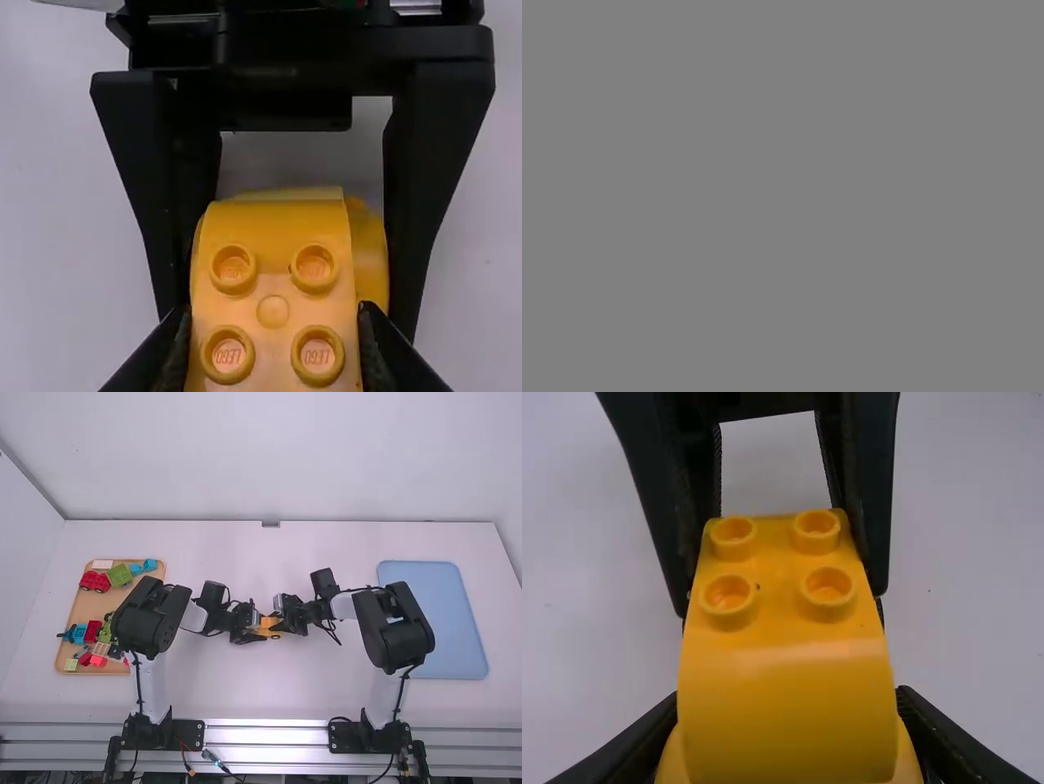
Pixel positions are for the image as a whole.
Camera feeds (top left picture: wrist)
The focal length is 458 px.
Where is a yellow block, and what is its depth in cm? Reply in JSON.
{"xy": [273, 384], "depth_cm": 8.4}
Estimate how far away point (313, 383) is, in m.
0.082
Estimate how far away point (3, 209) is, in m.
0.178
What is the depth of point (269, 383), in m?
0.084
